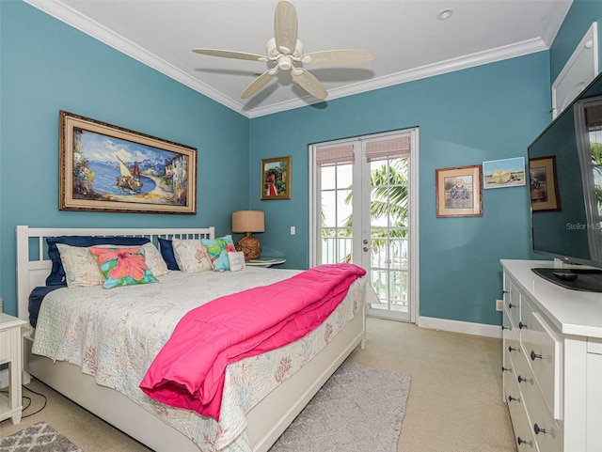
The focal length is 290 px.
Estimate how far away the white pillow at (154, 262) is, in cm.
257.6
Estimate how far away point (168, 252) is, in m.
2.922
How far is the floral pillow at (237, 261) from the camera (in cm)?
302.3
